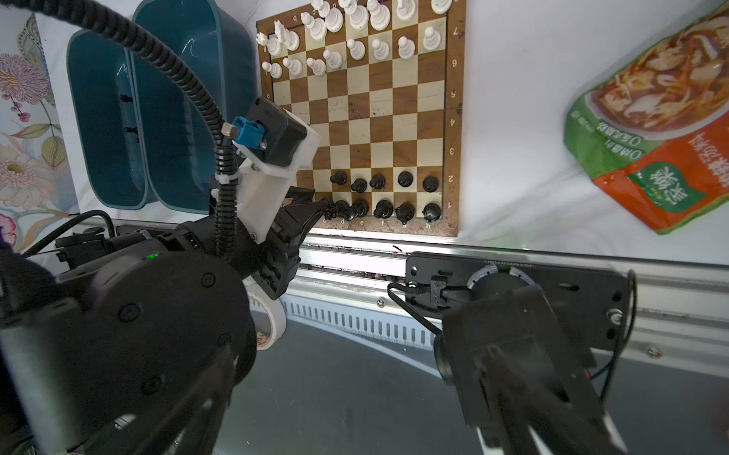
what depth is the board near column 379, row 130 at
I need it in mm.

Around 276 millimetres.

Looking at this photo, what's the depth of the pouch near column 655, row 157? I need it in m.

Depth: 0.196 metres.

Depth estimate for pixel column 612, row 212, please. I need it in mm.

The depth is 224 millimetres.

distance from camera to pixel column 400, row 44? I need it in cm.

23.4 centimetres, roughly.

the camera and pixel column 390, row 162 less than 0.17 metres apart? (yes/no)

No

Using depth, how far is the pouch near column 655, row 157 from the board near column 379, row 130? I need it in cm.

Estimated: 22.6 centimetres.

